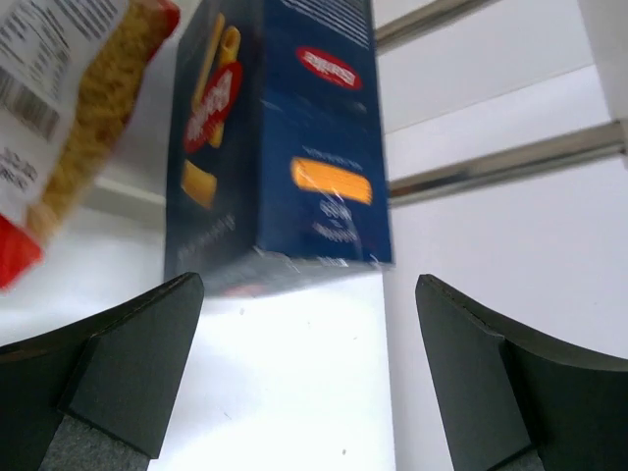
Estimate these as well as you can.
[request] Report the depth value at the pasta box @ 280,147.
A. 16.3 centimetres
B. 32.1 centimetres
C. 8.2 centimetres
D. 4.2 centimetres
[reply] A
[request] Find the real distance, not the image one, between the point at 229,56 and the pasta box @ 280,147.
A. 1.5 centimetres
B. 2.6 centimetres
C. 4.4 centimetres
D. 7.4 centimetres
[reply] D
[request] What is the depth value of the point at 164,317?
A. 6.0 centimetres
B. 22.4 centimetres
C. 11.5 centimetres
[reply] C
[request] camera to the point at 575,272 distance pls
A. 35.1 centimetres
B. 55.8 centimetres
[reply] B
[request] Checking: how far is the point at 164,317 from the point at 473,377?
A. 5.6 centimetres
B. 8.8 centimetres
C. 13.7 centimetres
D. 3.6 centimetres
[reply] B
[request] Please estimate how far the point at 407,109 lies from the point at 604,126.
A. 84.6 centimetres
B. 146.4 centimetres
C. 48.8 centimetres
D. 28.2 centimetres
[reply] C
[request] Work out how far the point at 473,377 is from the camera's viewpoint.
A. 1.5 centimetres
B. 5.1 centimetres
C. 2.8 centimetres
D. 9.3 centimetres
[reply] D
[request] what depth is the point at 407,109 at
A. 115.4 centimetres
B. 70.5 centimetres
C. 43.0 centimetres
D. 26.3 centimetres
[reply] B
